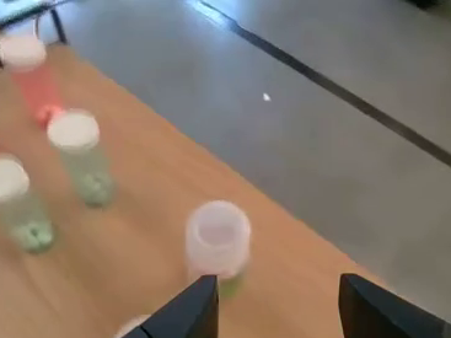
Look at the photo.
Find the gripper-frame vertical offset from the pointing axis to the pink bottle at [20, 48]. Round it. Up: 0.07 meters.
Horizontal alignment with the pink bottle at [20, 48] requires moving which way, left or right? Left.
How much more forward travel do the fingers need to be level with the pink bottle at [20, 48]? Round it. Around 0.17 meters.
